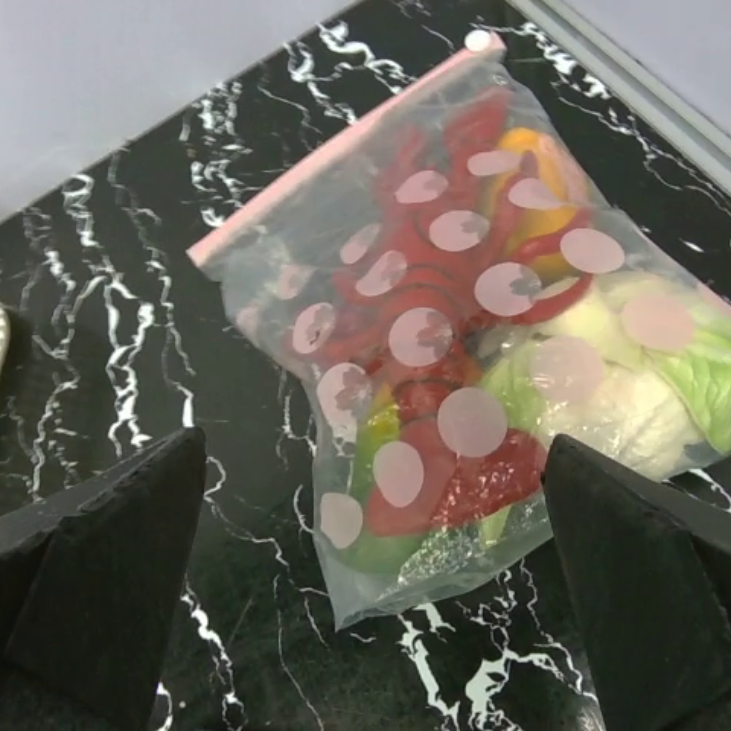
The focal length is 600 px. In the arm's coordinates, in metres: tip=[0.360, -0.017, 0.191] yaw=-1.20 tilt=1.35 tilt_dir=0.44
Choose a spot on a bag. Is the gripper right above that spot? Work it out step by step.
Bag: pixel (465, 311)
Going straight down, the gripper lands at: (442, 527)
Error right in the picture ≈ 0.016 m
Error up in the picture ≈ 0.089 m
Picture right, in the arm's axes = (cos(yaw), sin(yaw)) = (cos(-1.20), sin(-1.20)) = (0.362, -0.932)
Picture up, in the arm's axes = (-sin(yaw), cos(yaw)) = (0.932, 0.362)
Move = error right · picture right + error up · picture up = 0.016 · (0.362, -0.932) + 0.089 · (0.932, 0.362) = (0.089, 0.017) m
Goal = tip + move = (0.360, -0.017) + (0.089, 0.017) = (0.449, 0.000) m
Length of the move = √(0.089² + 0.017²) = 0.091 m
Lined up (within 0.02 m)? 0.091 ≥ 0.02, so no
